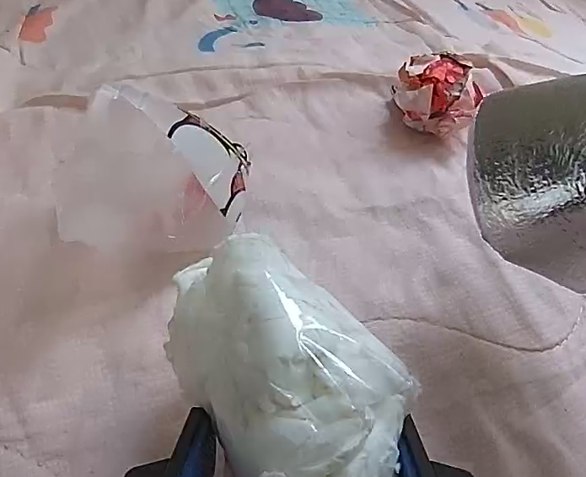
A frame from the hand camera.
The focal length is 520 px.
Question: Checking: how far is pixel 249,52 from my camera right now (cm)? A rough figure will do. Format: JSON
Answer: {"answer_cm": 30}

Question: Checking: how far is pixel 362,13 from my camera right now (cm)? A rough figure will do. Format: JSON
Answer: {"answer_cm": 38}

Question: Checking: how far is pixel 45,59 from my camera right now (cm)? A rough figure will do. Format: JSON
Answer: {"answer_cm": 27}

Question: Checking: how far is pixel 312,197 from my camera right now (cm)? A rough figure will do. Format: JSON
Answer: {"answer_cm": 22}

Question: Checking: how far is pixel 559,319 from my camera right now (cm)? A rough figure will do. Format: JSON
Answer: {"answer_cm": 19}

